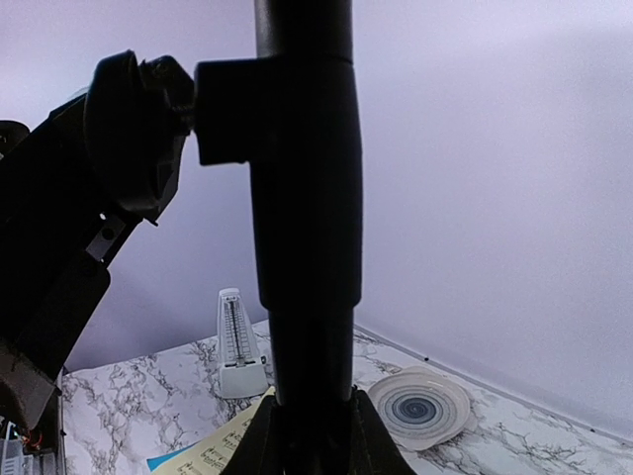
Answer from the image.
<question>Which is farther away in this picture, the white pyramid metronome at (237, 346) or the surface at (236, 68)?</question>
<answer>the white pyramid metronome at (237, 346)</answer>
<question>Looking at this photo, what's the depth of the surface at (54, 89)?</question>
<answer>roughly 55.5 cm</answer>
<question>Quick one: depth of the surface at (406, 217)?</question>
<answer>roughly 70.2 cm</answer>
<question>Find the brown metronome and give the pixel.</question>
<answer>brown metronome not found</answer>
